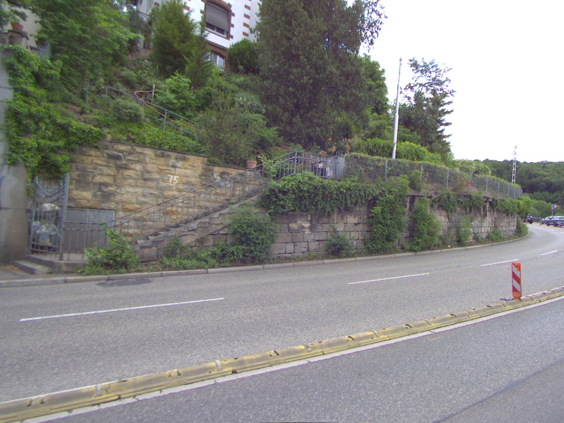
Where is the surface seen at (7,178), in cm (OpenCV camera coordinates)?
(-677, -78, 898)

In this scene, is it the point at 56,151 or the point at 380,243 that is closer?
the point at 56,151

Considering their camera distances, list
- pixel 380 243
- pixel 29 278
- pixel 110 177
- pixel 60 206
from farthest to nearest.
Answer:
pixel 380 243
pixel 110 177
pixel 60 206
pixel 29 278

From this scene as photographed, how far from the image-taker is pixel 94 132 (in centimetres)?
1078

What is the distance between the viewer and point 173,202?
1179 centimetres

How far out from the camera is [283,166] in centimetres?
1481

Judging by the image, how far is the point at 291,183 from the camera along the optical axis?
36.6 ft

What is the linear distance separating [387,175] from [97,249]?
34.5 feet

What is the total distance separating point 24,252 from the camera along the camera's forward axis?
936cm

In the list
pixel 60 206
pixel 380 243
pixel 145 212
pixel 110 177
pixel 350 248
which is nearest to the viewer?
pixel 145 212

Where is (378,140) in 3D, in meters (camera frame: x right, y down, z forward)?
(5.31, -3.75, 18.90)

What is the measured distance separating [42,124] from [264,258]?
23.4ft

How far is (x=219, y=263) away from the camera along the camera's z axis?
10.0 meters

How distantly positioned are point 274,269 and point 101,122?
7.47 meters

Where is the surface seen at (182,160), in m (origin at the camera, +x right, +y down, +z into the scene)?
(-3.35, -1.66, 11.93)

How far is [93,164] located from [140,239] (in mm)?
2622

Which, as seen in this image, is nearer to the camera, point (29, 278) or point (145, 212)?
point (29, 278)

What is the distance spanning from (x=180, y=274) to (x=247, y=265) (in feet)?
6.60

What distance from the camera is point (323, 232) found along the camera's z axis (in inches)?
477

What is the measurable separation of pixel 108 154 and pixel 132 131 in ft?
4.68

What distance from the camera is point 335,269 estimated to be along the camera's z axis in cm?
995

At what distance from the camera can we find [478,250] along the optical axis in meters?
15.1

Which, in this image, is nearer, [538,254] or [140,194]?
[140,194]
